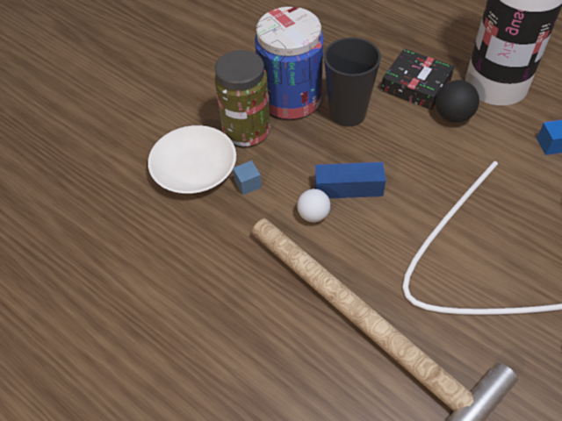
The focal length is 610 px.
<question>Depth of the box located at (416, 78) from the viewer? Roughly is fine.</question>
<answer>85 centimetres.</answer>
<question>At what distance from the camera does the cup located at (350, 87) appear? Roughly is fine.</question>
<answer>77 centimetres.</answer>
<question>Figure out the depth difference between the spot at pixel (470, 38) and the closer spot at pixel (359, 398)
Roughly is fine.</question>
<answer>31 centimetres.</answer>
